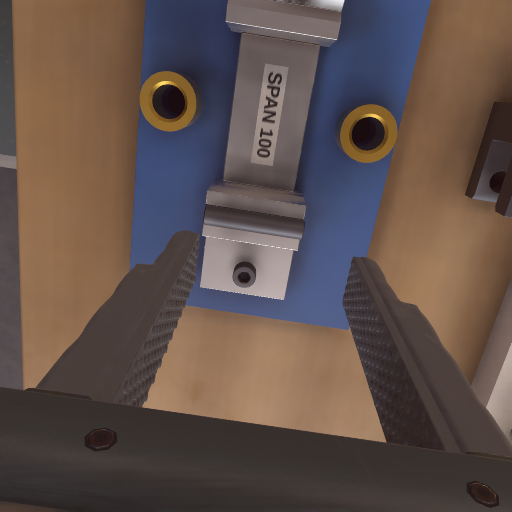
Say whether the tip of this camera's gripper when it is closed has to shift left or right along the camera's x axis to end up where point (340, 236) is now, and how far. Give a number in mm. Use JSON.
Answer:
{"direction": "right", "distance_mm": 42}

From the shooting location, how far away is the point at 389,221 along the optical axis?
284 millimetres

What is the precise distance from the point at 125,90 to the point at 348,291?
17.2 cm

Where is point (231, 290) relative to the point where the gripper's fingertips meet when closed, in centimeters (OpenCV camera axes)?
(-2.2, 1.4, 5.7)

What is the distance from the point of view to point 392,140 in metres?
0.226

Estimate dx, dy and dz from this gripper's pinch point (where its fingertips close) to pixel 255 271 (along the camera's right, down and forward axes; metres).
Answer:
(-0.008, 0.003, 0.049)

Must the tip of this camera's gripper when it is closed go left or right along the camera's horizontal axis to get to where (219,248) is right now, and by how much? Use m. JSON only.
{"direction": "left", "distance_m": 0.028}

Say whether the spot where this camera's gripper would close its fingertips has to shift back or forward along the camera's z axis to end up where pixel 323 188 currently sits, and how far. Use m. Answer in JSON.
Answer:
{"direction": "forward", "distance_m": 0.049}

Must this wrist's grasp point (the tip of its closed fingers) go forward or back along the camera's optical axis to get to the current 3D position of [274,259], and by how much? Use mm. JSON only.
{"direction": "forward", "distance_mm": 50}

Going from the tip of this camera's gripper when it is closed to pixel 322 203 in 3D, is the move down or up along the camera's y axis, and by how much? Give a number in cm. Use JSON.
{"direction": "up", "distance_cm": 3.6}

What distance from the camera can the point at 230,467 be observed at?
6.7 centimetres

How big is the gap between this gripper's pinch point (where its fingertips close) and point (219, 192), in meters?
0.049

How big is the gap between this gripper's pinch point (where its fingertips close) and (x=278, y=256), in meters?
0.050

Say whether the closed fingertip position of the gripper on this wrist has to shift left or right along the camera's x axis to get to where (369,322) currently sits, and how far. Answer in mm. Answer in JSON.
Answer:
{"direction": "right", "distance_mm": 32}

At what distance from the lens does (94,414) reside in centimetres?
7.3

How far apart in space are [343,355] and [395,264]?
74mm

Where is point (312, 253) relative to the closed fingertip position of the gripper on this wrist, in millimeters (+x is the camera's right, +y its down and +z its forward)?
(26, -7, 63)

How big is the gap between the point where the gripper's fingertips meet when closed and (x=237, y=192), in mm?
48

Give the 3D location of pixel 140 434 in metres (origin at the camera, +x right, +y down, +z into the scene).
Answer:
(-0.018, 0.028, 0.071)

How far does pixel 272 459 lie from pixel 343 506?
12mm
